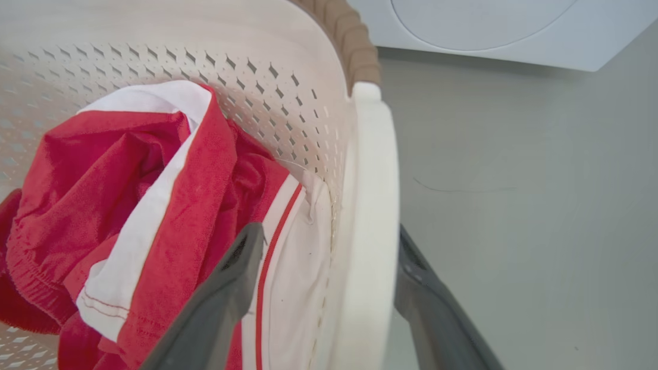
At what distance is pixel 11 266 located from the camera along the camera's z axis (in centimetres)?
15.4

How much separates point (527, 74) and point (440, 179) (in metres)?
0.110

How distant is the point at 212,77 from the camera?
16.9 centimetres

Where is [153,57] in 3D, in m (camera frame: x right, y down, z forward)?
(-0.100, -0.073, 0.166)

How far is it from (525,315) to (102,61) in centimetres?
31.0

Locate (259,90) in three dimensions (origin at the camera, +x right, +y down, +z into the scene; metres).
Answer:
(-0.040, -0.054, 0.168)

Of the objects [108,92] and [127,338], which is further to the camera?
[108,92]

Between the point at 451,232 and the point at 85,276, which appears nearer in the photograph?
the point at 85,276

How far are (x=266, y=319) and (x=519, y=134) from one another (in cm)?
21.7

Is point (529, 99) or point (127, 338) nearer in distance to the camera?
point (127, 338)

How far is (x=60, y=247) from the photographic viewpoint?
6.36 inches

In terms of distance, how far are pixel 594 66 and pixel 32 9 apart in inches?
14.36

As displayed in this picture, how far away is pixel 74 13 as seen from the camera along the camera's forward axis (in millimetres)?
145

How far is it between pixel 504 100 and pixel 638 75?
0.343 ft

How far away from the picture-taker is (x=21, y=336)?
18.6cm

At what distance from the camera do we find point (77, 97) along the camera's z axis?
0.201 metres

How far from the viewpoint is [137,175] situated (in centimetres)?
19.1

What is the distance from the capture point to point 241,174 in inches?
7.51

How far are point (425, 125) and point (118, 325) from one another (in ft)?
0.769

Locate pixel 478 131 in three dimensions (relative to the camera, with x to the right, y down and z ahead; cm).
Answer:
(11.1, -4.0, 22.4)

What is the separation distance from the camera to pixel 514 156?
215mm
